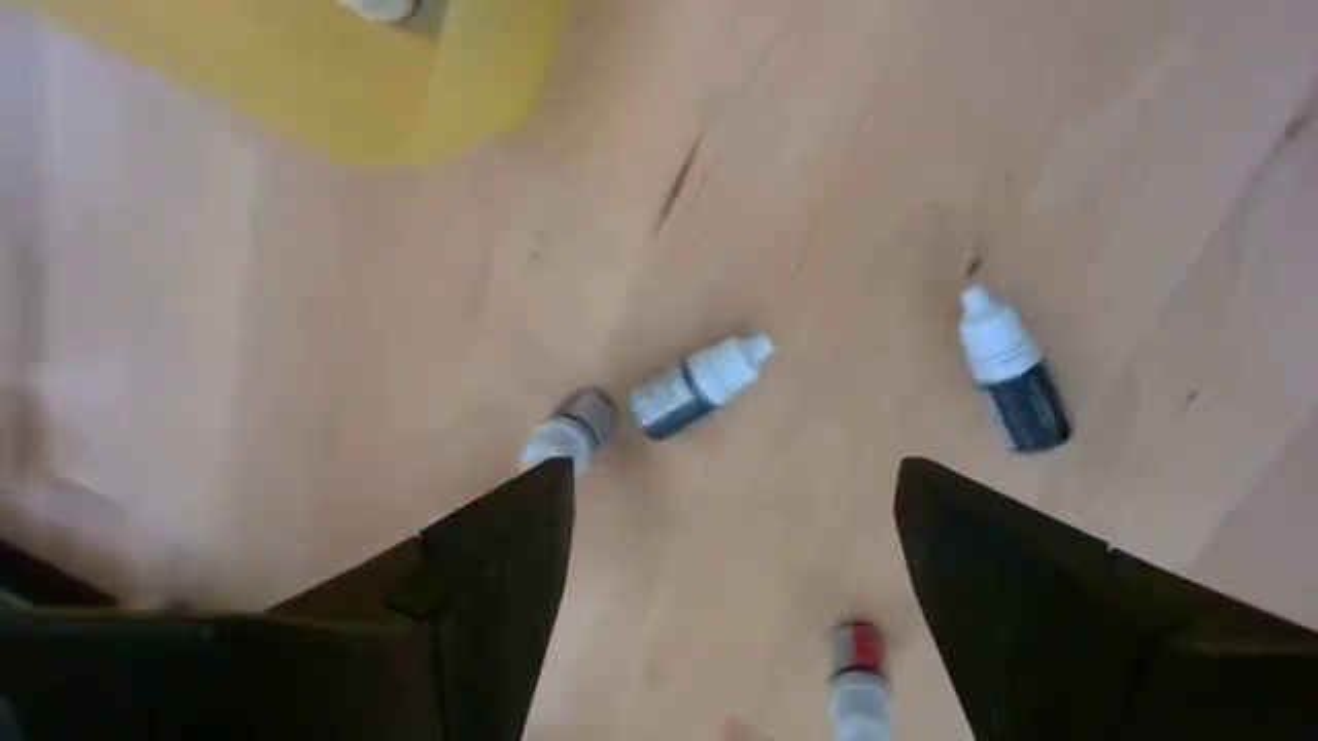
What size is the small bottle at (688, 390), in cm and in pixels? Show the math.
Actual span ≈ 4.7 cm
Edge pixels: (637, 419), (772, 344)
Apparent span = √((772 − 637)² + (419 − 344)²) = 154 px
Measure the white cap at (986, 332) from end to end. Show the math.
Actual span ≈ 2.6 cm
Edge pixels: (961, 292), (1014, 375)
Apparent span = √((1014 − 961)² + (375 − 292)²) = 98 px
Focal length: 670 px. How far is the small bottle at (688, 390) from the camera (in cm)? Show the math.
Depth = focal length × actual span ÷ apparent span = 670 × 4.7 ÷ 154 = 20.4 cm
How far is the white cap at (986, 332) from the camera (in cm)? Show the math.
Depth = focal length × actual span ÷ apparent span = 670 × 2.6 ÷ 98 = 17.8 cm
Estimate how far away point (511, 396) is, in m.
0.237
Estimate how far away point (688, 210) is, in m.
0.202
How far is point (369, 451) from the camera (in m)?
0.260
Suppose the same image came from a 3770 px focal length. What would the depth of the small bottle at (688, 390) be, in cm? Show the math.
Depth = focal length × actual span ÷ apparent span = 3770 × 4.7 ÷ 154 = 115.1 cm
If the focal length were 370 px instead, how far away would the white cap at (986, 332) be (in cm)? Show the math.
Depth = focal length × actual span ÷ apparent span = 370 × 2.6 ÷ 98 = 9.8 cm
